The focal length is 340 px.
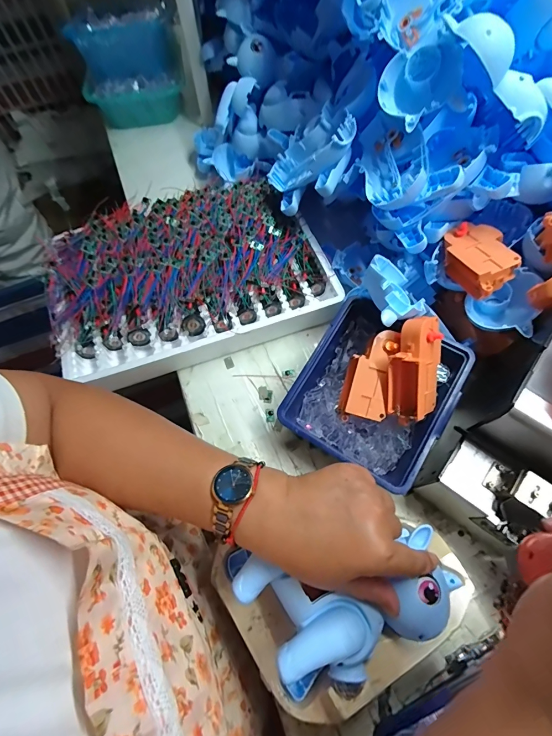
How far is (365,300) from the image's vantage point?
0.38 meters

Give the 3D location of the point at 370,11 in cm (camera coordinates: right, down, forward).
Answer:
(9.0, -33.8, 32.7)

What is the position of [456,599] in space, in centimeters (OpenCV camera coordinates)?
(14.9, 19.2, 28.3)

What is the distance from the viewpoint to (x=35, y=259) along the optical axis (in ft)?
3.30

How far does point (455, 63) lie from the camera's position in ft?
1.05

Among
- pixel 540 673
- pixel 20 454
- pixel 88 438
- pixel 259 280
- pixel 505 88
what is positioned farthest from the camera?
pixel 259 280

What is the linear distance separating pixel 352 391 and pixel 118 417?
0.21 m

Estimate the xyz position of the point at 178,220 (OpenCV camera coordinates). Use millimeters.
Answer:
(-129, -196, 457)

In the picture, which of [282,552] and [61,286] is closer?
[282,552]

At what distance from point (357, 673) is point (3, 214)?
114.2 centimetres

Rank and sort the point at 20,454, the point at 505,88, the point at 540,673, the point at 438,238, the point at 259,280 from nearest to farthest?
the point at 540,673
the point at 20,454
the point at 505,88
the point at 438,238
the point at 259,280

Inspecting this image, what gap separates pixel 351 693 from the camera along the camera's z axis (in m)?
0.24

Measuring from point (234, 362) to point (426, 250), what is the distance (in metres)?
0.26

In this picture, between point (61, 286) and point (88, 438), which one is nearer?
point (88, 438)

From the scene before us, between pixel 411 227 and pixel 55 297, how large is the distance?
17.33 inches

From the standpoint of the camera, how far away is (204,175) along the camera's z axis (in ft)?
1.95

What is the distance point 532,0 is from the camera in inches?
11.72

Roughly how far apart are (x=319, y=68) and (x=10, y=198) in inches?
32.89

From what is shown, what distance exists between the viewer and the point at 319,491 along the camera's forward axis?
0.805ft

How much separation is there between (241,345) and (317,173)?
21.9cm

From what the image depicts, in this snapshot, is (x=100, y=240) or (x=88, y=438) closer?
(x=88, y=438)

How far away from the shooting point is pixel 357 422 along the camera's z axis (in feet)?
1.20

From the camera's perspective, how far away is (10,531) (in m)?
0.18
